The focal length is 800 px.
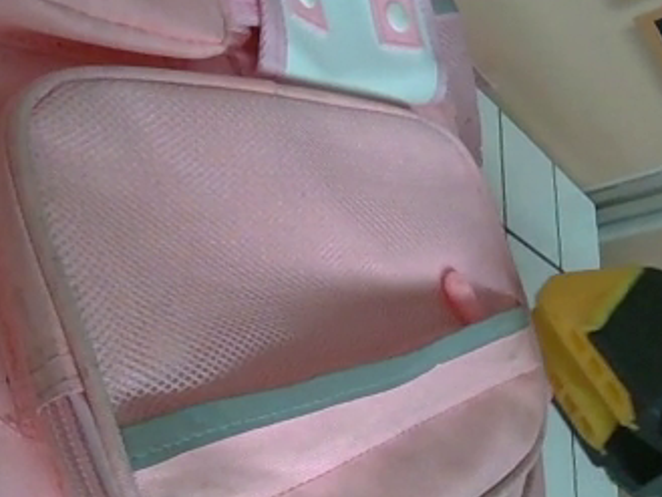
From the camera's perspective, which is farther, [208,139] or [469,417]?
[469,417]

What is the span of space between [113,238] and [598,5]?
0.457 metres

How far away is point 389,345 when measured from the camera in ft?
0.839

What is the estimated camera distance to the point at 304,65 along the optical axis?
0.940 ft

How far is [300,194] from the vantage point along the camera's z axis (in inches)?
9.75

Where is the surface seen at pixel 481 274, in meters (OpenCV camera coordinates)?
(0.060, 0.011, 0.317)

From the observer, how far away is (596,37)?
0.576 m

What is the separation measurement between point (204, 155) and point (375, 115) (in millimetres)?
96

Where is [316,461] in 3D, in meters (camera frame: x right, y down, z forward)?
(-0.004, 0.057, 0.207)

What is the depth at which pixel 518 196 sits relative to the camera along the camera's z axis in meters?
0.599

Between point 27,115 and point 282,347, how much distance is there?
0.286ft

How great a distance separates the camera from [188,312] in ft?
0.647

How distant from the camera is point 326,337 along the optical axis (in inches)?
9.20

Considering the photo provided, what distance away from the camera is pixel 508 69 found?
594mm

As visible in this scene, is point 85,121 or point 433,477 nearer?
point 85,121

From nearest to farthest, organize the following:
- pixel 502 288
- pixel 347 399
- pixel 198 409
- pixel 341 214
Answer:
pixel 198 409
pixel 347 399
pixel 341 214
pixel 502 288

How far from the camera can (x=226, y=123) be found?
231mm

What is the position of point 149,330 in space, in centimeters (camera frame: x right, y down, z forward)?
(-4.2, 2.0, 18.6)

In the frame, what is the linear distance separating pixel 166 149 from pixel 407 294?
4.10 inches

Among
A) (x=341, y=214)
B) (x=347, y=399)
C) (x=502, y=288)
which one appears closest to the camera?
(x=347, y=399)

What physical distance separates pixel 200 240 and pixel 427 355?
83 millimetres
